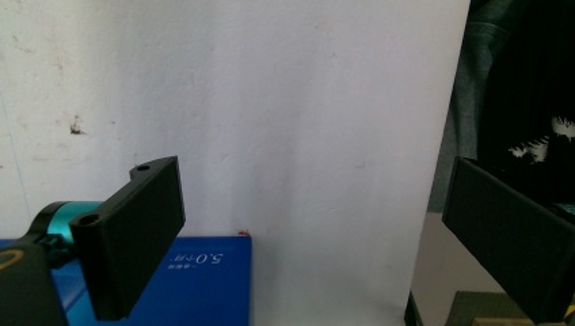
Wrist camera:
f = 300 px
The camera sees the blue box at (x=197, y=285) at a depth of 17.6 centimeters.
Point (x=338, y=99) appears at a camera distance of 20.4 centimeters.
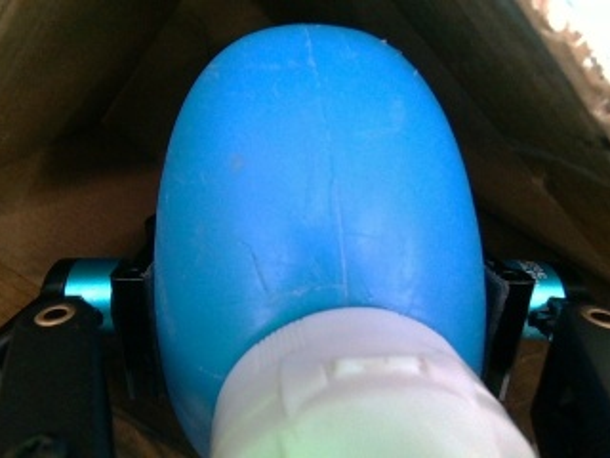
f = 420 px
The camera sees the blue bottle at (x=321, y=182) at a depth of 7.0 centimeters.
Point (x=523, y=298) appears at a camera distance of 8.6 centimeters.
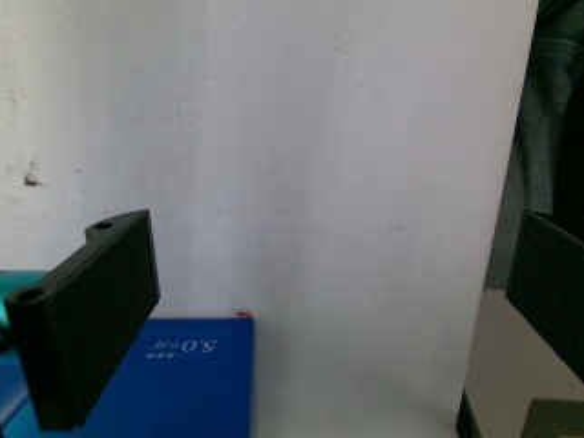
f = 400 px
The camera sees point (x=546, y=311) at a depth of 8.6 centimeters.
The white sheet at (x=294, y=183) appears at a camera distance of 21.6 centimeters.
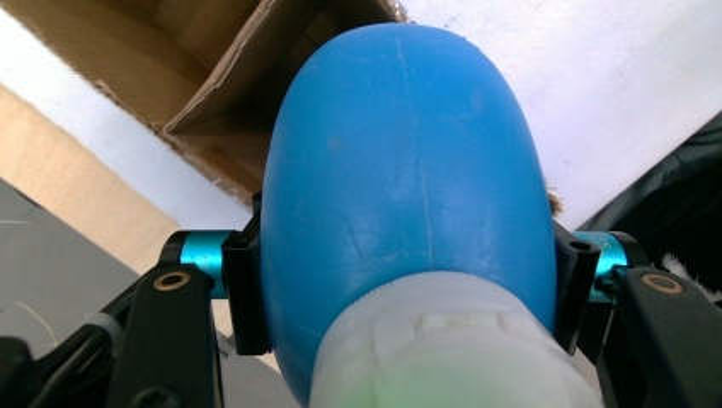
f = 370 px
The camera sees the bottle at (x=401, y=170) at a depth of 7.3 centimeters.
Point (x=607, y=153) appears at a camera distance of 32.6 centimeters.
